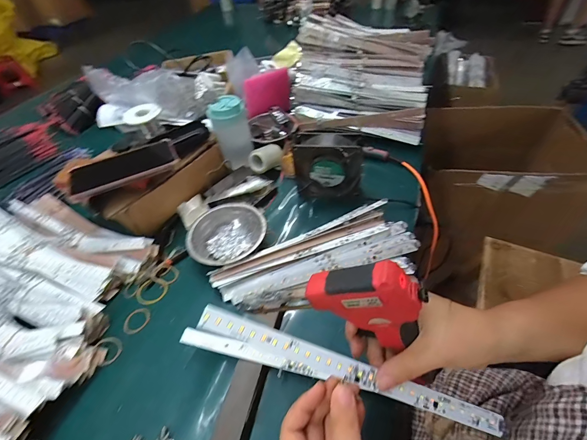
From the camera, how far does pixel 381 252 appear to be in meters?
0.435

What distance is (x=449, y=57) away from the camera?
151.2 cm

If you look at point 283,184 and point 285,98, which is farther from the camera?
point 285,98

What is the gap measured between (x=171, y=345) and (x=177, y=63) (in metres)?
0.797

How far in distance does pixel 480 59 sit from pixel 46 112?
1.904 m

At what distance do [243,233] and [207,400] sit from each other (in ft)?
0.841

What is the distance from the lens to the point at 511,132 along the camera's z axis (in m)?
1.097

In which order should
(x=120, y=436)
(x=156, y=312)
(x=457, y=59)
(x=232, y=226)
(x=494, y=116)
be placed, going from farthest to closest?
1. (x=457, y=59)
2. (x=494, y=116)
3. (x=232, y=226)
4. (x=156, y=312)
5. (x=120, y=436)

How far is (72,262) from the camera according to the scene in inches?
18.05

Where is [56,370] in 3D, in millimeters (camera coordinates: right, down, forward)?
(-293, 186, 358)

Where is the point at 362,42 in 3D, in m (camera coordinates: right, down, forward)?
(0.169, -0.432, 0.699)

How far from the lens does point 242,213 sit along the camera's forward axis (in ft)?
1.718

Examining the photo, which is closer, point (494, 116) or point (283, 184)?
point (283, 184)

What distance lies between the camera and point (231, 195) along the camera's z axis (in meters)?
0.558

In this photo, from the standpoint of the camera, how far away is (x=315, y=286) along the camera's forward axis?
253 mm

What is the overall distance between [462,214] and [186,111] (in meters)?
0.909

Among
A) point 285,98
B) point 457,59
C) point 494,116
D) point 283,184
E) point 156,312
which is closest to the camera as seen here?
point 156,312

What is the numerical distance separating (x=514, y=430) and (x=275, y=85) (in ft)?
2.483

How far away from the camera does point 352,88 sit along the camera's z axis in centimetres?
66.0

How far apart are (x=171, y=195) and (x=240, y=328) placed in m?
0.391

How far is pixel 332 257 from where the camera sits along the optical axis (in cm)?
43.9

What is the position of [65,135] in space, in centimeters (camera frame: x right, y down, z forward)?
(-63.3, -23.4, 80.3)

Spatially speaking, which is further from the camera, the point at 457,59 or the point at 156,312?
the point at 457,59
